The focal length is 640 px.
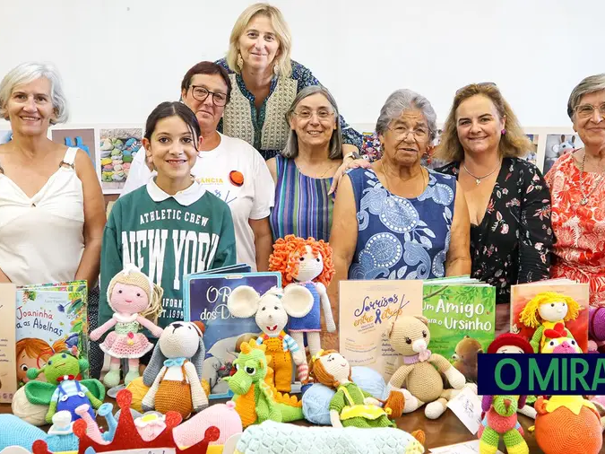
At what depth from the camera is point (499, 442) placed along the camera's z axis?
4.97 ft

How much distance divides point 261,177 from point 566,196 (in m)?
1.14

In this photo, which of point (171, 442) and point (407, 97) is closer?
point (171, 442)

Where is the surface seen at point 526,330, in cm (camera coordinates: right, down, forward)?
(59, 27, 169)

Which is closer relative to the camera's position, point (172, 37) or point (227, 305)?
point (227, 305)

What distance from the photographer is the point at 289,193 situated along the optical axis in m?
2.49

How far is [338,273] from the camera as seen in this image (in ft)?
7.34

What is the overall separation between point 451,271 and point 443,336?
506 millimetres

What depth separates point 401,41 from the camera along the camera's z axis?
377 cm

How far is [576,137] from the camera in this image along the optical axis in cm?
325

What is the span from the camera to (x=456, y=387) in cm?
171

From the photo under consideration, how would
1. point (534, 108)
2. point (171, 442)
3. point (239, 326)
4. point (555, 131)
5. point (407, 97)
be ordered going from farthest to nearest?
point (534, 108)
point (555, 131)
point (407, 97)
point (239, 326)
point (171, 442)

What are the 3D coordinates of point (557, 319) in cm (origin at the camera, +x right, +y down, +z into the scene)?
(66, 24, 164)

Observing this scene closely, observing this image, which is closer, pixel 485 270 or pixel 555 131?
pixel 485 270

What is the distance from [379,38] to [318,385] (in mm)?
2643

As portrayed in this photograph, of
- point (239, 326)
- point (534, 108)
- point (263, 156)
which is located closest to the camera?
point (239, 326)

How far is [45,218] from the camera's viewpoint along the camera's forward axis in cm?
215

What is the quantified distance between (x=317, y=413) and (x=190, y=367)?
345mm

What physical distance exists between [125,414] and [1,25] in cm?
291

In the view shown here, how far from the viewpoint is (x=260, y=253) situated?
2476 millimetres

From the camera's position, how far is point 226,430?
4.82 ft

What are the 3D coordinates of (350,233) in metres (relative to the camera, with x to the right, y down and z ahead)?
(0.17, 0.02, 2.25)

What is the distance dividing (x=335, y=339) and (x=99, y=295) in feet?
2.92
